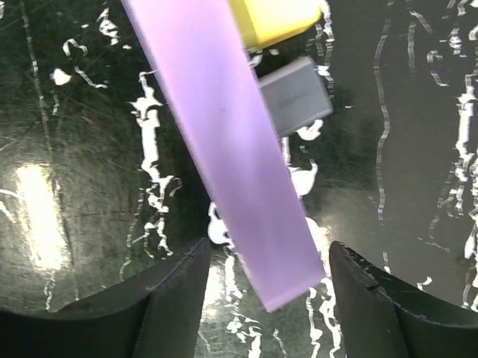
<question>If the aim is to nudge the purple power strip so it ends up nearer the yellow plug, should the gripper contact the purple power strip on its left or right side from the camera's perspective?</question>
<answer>Left</answer>
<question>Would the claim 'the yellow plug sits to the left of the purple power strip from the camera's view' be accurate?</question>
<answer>No</answer>
